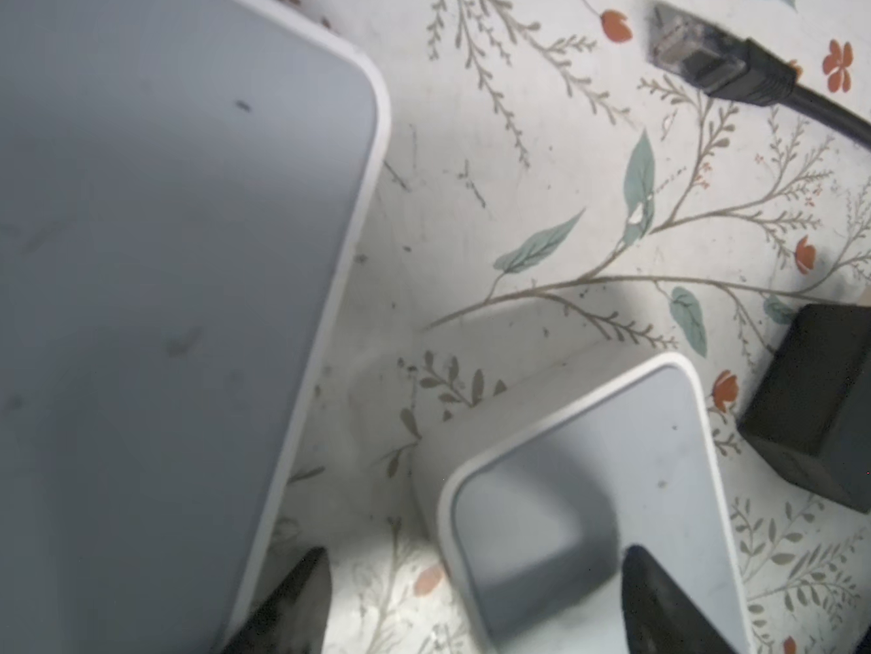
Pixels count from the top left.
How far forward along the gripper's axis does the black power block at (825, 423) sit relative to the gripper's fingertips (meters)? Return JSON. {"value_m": 0.037}
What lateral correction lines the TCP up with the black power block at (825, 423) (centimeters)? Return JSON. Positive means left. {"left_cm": -10.1}
